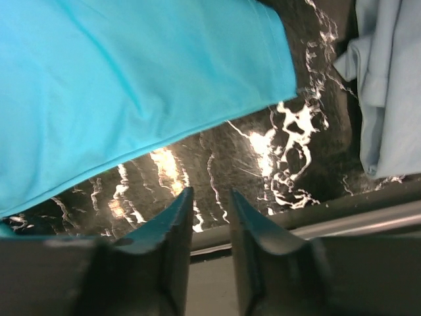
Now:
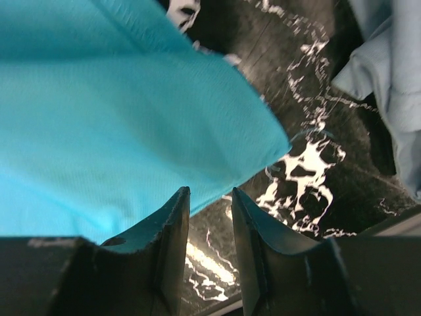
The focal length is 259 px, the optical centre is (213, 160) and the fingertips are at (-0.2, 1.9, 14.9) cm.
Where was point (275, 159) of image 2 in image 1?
[282, 98]
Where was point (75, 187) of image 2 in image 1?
[142, 71]
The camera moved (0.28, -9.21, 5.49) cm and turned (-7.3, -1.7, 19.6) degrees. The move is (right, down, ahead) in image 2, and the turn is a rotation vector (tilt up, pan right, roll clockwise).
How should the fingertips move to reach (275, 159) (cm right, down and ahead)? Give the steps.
In image 1: (282, 98)
Lens distortion: small
Without the rotation = (282, 98) rotated by (7.3, 1.7, -19.6) degrees = (262, 39)
Disparity in y = 39 − 159 = -120 px
Pixels from centre = 39 − 160 = -121 px
Depth = (focal length × move down − pixels from centre × move ahead) ÷ disparity = (259 × (-9.21) − (-121) × 5.49) ÷ (-120) = (-2385.39 − (-664.29)) ÷ (-120) = -1721.1 ÷ (-120) = 14.3 cm
Right of the camera = (x − centre x) × depth ÷ focal length = (275 − 213) × 14.3 ÷ 259 = 3.4 cm
Down from the camera = (y − centre y) × depth ÷ focal length = (159 − 160) × 14.3 ÷ 259 = -0.1 cm
Offset = (right, down, depth) − fingertips = (3.4, -0.1, 14.3) − (-0.2, 1.9, 14.9) = (3.6, -2.0, -0.6) cm
Would closing now pinch that exact spot? maybe
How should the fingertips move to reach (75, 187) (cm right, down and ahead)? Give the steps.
In image 1: (142, 71)
Lens distortion: small
Without the rotation = (142, 71) rotated by (7.3, 1.7, -19.6) degrees = (115, 63)
Disparity in y = 63 − 187 = -124 px
Pixels from centre = 63 − 160 = -97 px
Depth = (focal length × move down − pixels from centre × move ahead) ÷ disparity = (259 × (-9.21) − (-97) × 5.49) ÷ (-124) = (-2385.39 − (-532.53)) ÷ (-124) = -1852.86 ÷ (-124) = 14.9 cm
Right of the camera = (x − centre x) × depth ÷ focal length = (75 − 213) × 14.9 ÷ 259 = -7.9 cm
Down from the camera = (y − centre y) × depth ÷ focal length = (187 − 160) × 14.9 ÷ 259 = 1.6 cm
Offset = (right, down, depth) − fingertips = (-7.9, 1.6, 14.9) − (-0.2, 1.9, 14.9) = (-7.7, -0.3, 0.0) cm
Would closing now pinch that exact spot? no
